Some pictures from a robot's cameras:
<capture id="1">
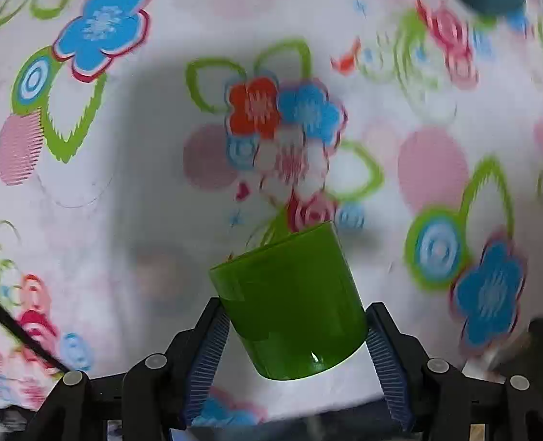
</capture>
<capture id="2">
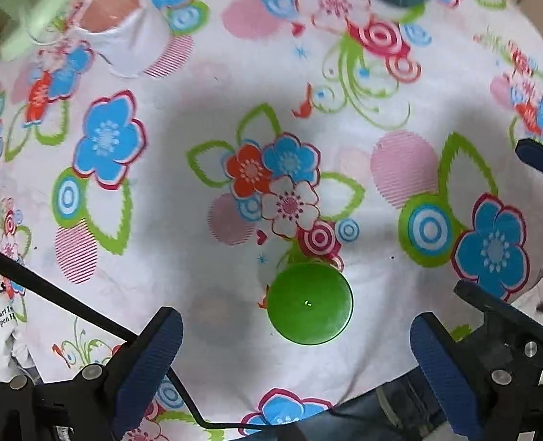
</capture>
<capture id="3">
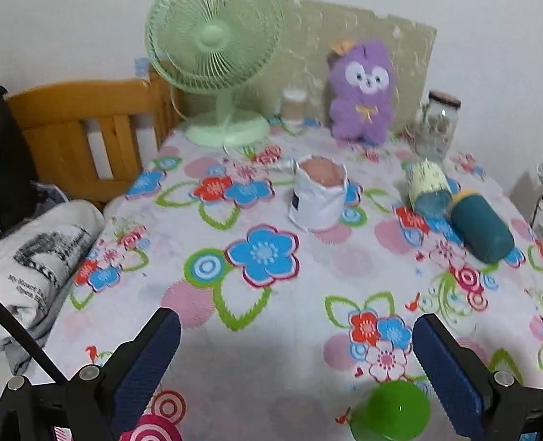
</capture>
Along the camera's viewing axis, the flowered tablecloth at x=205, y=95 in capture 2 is 8.8in out.
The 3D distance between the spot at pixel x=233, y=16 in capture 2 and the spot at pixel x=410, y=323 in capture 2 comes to 11.9in.
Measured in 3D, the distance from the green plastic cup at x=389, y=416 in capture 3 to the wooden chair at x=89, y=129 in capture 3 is 34.2in.
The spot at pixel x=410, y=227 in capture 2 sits 7.9in from the camera.
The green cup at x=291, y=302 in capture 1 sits 3.5in from the camera.
